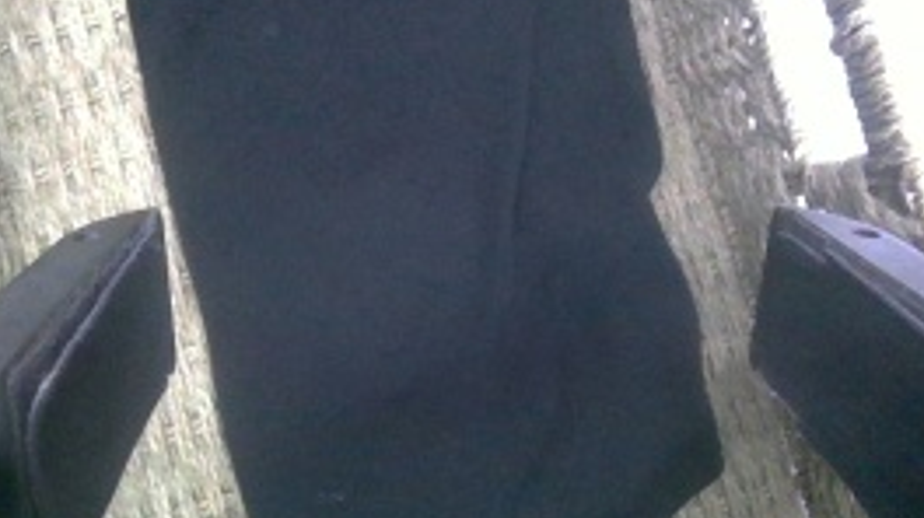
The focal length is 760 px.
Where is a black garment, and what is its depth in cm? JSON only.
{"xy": [397, 89], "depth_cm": 26.4}
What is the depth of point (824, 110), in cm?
20.1
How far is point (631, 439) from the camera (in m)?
0.255
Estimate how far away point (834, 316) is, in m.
0.081
